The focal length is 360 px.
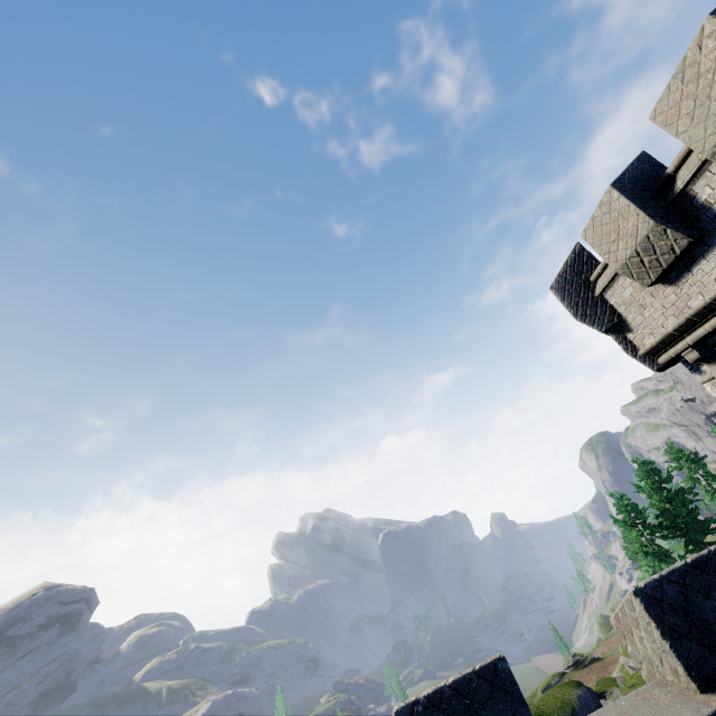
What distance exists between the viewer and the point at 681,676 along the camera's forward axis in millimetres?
3807

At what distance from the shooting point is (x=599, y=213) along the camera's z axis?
7.46m

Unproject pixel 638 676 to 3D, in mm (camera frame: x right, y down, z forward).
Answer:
(22322, 25352, 28516)

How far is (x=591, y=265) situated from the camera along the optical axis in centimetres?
909

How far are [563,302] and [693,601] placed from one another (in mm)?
7149

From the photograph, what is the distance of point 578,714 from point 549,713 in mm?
2168

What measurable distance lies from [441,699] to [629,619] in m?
2.52

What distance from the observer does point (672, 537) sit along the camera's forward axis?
1318 inches

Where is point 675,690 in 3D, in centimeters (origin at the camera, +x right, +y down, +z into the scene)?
(343, 360, 387)

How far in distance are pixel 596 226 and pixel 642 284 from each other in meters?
1.53

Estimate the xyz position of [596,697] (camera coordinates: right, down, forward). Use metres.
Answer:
(20.02, 28.45, 30.00)

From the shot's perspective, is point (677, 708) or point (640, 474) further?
point (640, 474)

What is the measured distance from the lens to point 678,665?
3.79 meters

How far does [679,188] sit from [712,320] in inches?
101

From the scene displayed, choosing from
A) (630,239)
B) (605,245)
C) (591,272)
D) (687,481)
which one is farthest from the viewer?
(687,481)

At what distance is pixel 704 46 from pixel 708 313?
4339 millimetres

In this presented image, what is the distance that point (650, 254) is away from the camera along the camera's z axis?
22.6ft

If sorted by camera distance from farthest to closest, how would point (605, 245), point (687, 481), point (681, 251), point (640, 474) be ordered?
point (687, 481) → point (640, 474) → point (605, 245) → point (681, 251)

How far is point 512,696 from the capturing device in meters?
3.78

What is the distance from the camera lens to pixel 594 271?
29.6ft

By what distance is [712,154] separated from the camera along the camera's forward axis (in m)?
5.31

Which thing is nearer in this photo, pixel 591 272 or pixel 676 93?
pixel 676 93

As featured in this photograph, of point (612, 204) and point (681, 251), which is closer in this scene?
point (681, 251)
